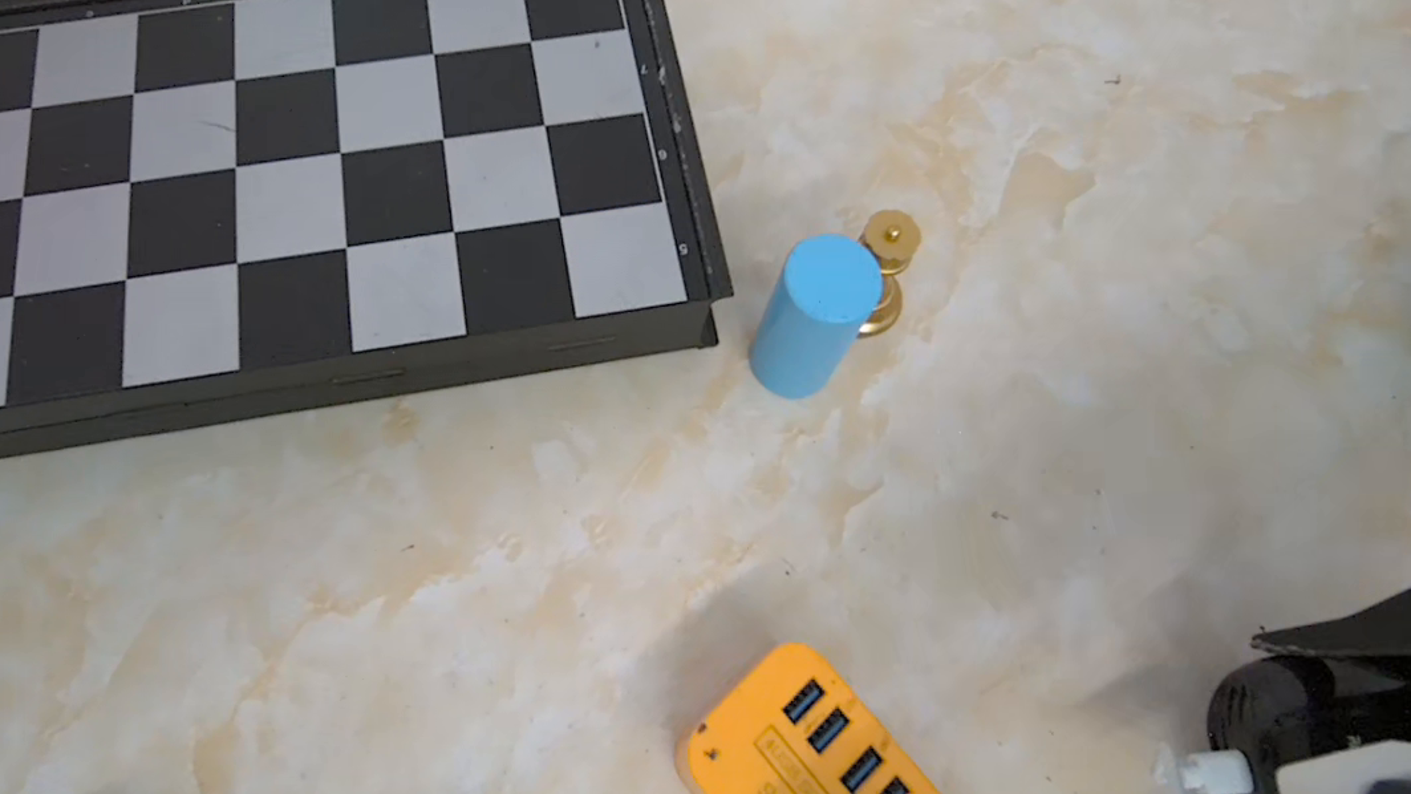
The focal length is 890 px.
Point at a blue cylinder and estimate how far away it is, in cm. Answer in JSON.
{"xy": [828, 290], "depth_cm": 26.6}
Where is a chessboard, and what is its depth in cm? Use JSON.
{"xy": [130, 207], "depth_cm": 30.0}
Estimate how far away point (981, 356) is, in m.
0.322
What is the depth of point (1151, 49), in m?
0.373
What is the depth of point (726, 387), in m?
0.317
